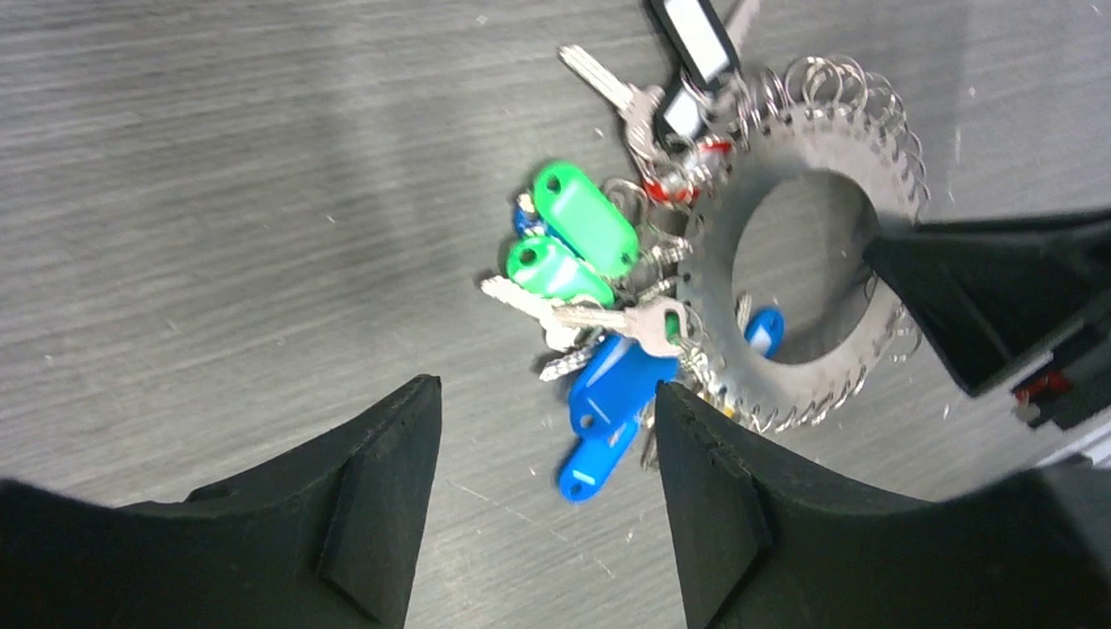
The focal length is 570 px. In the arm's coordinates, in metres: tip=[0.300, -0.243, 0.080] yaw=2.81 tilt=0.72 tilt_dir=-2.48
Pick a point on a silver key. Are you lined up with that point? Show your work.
Silver key: at (638, 321)
Going straight down, the gripper lands at: (473, 323)
Gap right in the image ≈ 0.059 m
Gap up in the image ≈ -0.003 m
Image right, in the arm's axes = (cos(yaw), sin(yaw)) = (cos(2.81), sin(2.81)) = (-0.946, 0.326)
Image up, in the arm's axes = (-sin(yaw), cos(yaw)) = (-0.326, -0.946)
Move = gap right · image right + gap up · image up = 0.059 · (-0.946, 0.326) + (-0.003) · (-0.326, -0.946) = (-0.055, 0.022) m
Target = tip + move = (0.300, -0.243) + (-0.055, 0.022) = (0.245, -0.221) m
Distance to move = √((-0.055)² + 0.022²) = 0.059 m
Lined up (within 0.02 m)? 0.059 ≥ 0.02, so no
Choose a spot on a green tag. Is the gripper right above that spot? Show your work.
Green tag: at (577, 209)
Going straight down, the gripper lands at: (473, 323)
Gap right in the image ≈ 0.034 m
Gap up in the image ≈ 0.040 m
Image right, in the arm's axes = (cos(yaw), sin(yaw)) = (cos(2.81), sin(2.81)) = (-0.946, 0.326)
Image up, in the arm's axes = (-sin(yaw), cos(yaw)) = (-0.326, -0.946)
Move = gap right · image right + gap up · image up = 0.034 · (-0.946, 0.326) + 0.040 · (-0.326, -0.946) = (-0.045, -0.027) m
Target = tip + move = (0.300, -0.243) + (-0.045, -0.027) = (0.255, -0.270) m
Distance to move = √((-0.045)² + (-0.027)²) = 0.052 m
Lined up (within 0.02 m)? 0.052 ≥ 0.02, so no
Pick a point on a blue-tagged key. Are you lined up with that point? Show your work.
Blue-tagged key: at (622, 374)
Going straight down, the gripper lands at: (473, 323)
Gap right in the image ≈ 0.056 m
Gap up in the image ≈ -0.025 m
Image right, in the arm's axes = (cos(yaw), sin(yaw)) = (cos(2.81), sin(2.81)) = (-0.946, 0.326)
Image up, in the arm's axes = (-sin(yaw), cos(yaw)) = (-0.326, -0.946)
Move = gap right · image right + gap up · image up = 0.056 · (-0.946, 0.326) + (-0.025) · (-0.326, -0.946) = (-0.045, 0.042) m
Target = tip + move = (0.300, -0.243) + (-0.045, 0.042) = (0.255, -0.201) m
Distance to move = √((-0.045)² + 0.042²) = 0.062 m
Lined up (within 0.02 m)? 0.062 ≥ 0.02, so no
